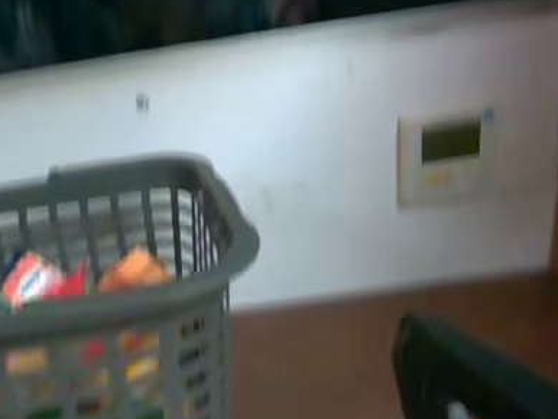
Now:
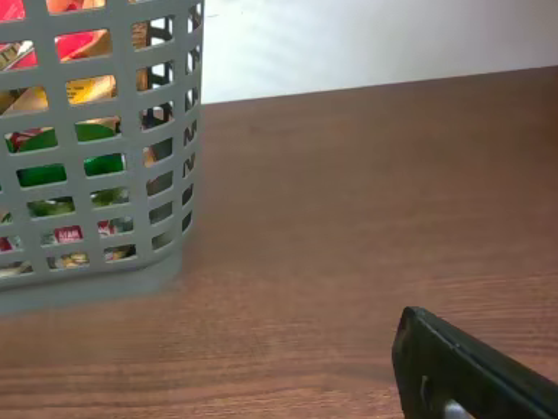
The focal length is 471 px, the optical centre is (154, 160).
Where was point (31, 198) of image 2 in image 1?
out of view
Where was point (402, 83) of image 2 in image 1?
[399, 288]
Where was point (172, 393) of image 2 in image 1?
out of view
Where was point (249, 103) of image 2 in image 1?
[265, 310]
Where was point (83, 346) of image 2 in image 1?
out of view
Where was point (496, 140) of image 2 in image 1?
hidden
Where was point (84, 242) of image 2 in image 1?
out of view
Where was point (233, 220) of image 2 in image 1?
out of view
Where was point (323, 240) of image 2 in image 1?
out of view
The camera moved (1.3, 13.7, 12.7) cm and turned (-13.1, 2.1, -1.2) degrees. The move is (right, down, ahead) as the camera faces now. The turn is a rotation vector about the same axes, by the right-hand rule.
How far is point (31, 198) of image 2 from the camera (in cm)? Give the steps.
Match in image 1: out of view, so can't triangulate
Depth ≈ 26.8 cm
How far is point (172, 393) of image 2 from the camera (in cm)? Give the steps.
Match in image 1: out of view, so can't triangulate
Depth ≈ 26.9 cm
